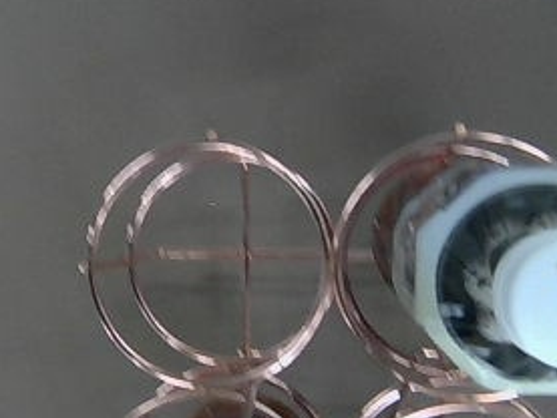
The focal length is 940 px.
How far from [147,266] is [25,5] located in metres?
0.152

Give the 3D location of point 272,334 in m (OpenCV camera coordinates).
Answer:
(-0.003, 0.063, 0.468)

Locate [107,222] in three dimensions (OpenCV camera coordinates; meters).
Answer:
(-0.088, 0.007, 0.475)

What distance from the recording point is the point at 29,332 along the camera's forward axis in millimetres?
473

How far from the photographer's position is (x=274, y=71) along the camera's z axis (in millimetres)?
474

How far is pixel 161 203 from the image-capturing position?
47.4cm

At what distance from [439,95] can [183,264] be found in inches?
5.90

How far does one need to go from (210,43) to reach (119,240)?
11.0 cm

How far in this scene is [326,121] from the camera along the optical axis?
0.472 metres

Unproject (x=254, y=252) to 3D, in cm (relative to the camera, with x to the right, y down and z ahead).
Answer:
(-1.2, 2.2, 47.0)

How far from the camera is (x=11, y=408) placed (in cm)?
47.2

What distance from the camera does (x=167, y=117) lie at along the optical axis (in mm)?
475

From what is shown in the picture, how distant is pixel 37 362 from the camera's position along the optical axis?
47.2cm

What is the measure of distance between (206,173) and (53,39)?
4.22 inches

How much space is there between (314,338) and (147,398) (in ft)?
0.294

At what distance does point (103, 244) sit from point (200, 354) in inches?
2.97

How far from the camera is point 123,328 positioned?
0.472 meters

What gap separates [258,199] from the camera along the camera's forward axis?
18.57 inches
